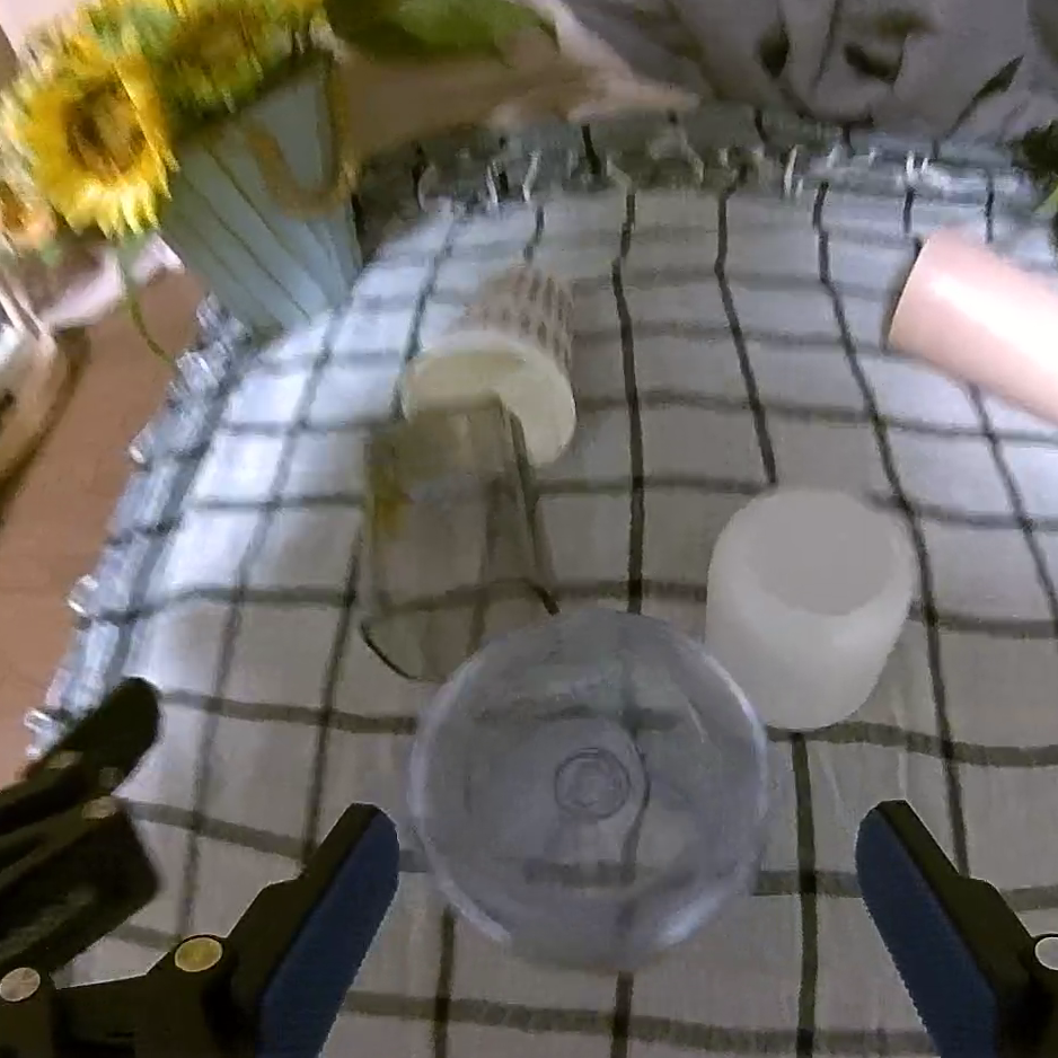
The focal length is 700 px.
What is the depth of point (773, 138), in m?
0.381
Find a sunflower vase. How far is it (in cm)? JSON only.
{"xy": [267, 212], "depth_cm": 29.7}
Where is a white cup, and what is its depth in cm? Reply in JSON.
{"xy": [808, 600], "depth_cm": 18.9}
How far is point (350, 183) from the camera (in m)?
0.318
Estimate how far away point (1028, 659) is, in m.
0.235
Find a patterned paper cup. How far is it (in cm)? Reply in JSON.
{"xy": [502, 359], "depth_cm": 24.9}
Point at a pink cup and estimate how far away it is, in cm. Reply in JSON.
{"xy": [1001, 341], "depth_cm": 25.8}
